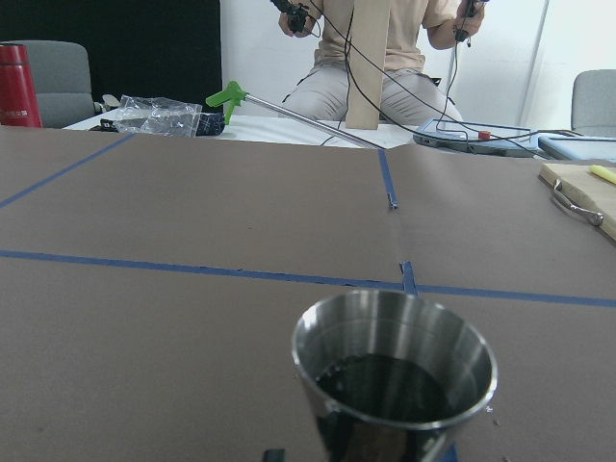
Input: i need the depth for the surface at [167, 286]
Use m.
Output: 0.336 m.
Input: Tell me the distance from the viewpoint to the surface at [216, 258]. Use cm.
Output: 37.7 cm.
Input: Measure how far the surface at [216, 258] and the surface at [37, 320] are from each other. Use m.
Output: 0.135 m.
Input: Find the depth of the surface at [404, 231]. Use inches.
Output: 17.2 in.
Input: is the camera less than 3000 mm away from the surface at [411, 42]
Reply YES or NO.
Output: YES.
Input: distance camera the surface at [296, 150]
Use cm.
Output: 68.4 cm.
